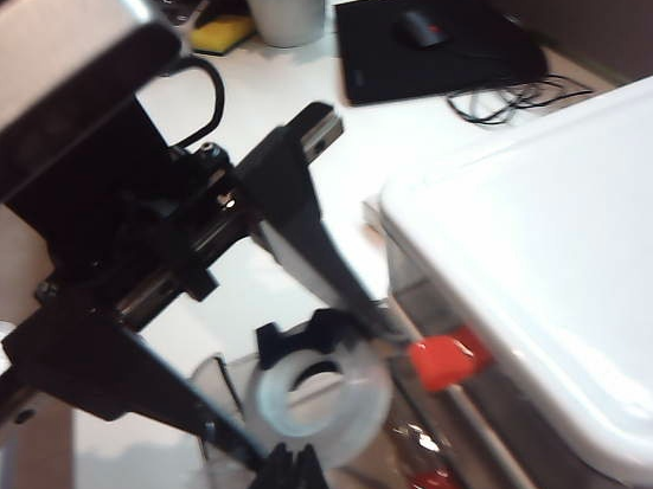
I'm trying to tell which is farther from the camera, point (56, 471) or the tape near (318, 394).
Point (56, 471)
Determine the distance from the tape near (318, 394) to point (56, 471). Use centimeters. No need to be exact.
34 centimeters
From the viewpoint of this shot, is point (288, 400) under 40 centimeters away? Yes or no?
Yes
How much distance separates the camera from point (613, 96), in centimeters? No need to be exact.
22 centimeters
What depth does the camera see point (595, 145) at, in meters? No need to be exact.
0.20 meters
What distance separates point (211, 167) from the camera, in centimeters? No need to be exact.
19 centimeters
